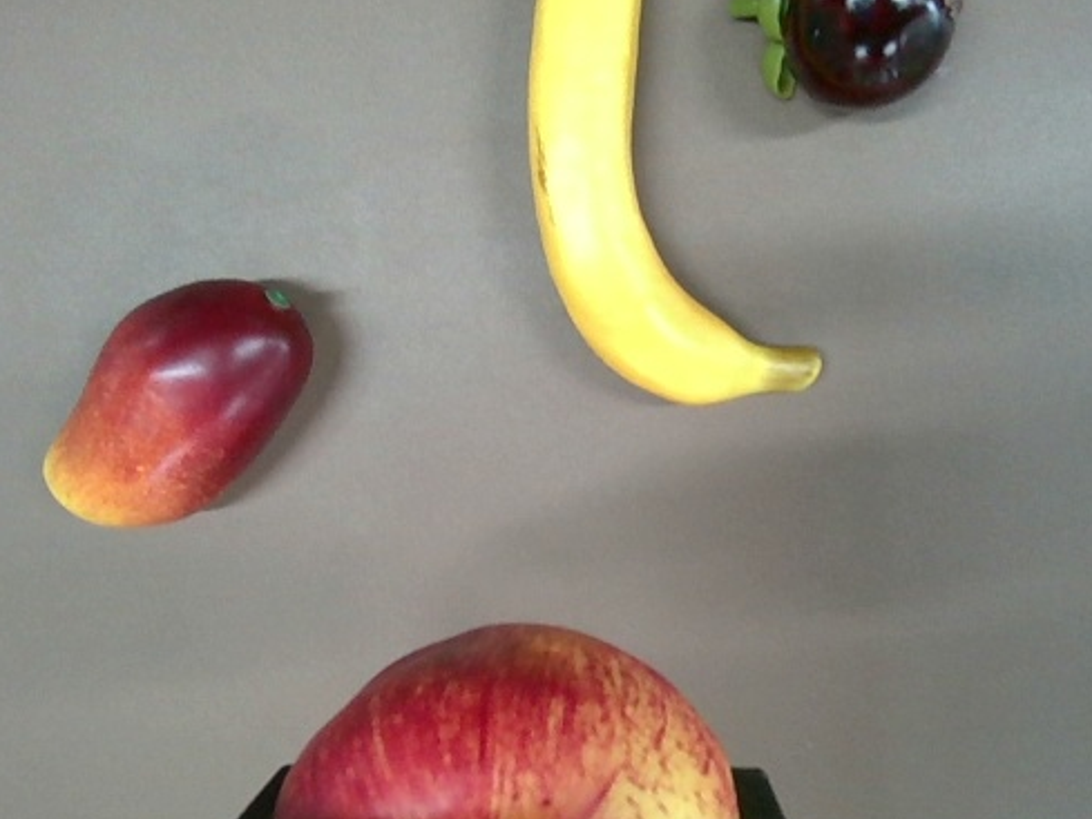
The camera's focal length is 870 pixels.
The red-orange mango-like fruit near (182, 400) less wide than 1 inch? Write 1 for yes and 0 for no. 0
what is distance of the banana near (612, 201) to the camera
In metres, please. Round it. Its depth is about 0.30 metres.
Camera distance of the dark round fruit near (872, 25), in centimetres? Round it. Looks like 27 centimetres.
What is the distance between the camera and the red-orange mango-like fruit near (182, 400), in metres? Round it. The depth is 0.31 metres.
